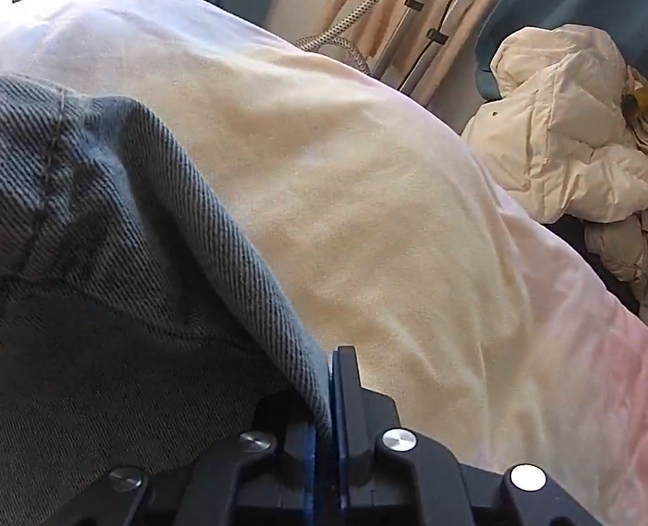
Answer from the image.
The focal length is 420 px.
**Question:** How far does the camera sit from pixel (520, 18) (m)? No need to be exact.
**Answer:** 0.89 metres

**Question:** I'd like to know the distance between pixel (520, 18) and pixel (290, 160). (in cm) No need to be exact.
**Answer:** 107 centimetres

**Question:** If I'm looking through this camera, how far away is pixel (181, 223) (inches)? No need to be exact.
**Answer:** 4 inches

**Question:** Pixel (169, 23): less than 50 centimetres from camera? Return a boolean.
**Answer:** True

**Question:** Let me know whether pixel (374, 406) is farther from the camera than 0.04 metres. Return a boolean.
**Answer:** True

